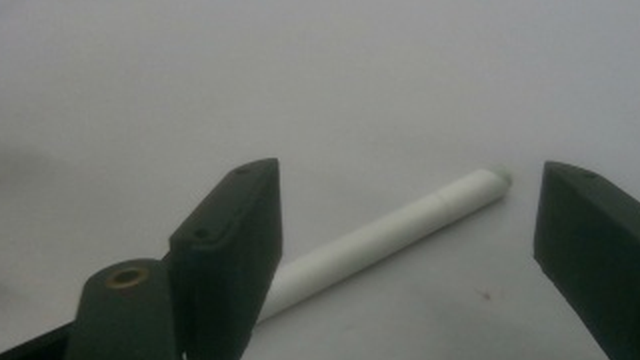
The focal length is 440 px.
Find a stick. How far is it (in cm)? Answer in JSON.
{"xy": [387, 231], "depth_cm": 15.5}
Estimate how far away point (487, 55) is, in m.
0.22
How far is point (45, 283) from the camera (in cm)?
15.8
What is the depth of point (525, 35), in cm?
22.6
